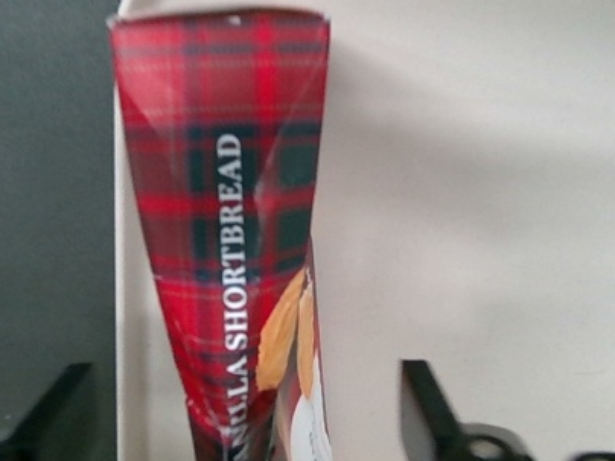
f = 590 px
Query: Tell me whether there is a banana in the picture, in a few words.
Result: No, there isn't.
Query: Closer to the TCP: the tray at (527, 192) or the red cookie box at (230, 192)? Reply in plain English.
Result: From the fingertips, the nearer of the tray at (527, 192) and the red cookie box at (230, 192) is the red cookie box.
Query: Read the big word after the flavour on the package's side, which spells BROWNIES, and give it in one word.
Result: Shortbread
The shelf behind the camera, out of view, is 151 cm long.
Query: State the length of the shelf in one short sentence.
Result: The shelf is 151 cm long.
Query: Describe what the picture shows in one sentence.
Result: A red tartan box of vanilla shortbread lies in a pale tray on a dark surface, with black gripper parts at the bottom edge.
